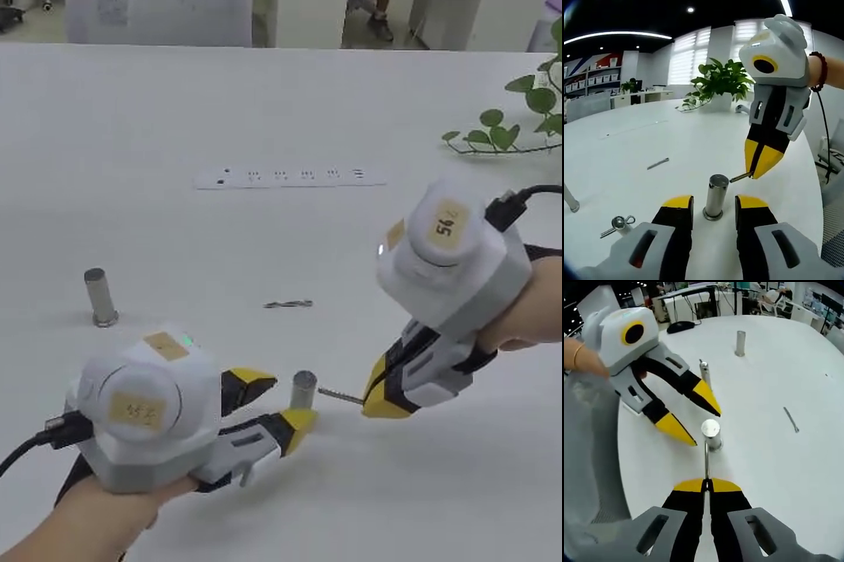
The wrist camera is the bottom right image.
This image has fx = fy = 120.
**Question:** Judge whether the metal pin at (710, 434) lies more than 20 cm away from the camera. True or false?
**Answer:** False.

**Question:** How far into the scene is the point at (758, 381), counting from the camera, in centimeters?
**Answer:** Close to 22.2 cm.

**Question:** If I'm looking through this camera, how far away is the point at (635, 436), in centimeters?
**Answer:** Its depth is about 20.2 cm.

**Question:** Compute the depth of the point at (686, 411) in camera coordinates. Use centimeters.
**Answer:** About 21.1 cm.

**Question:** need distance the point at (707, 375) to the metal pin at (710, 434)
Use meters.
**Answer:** Looks like 0.103 m.

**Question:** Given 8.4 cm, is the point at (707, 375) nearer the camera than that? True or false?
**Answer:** False.

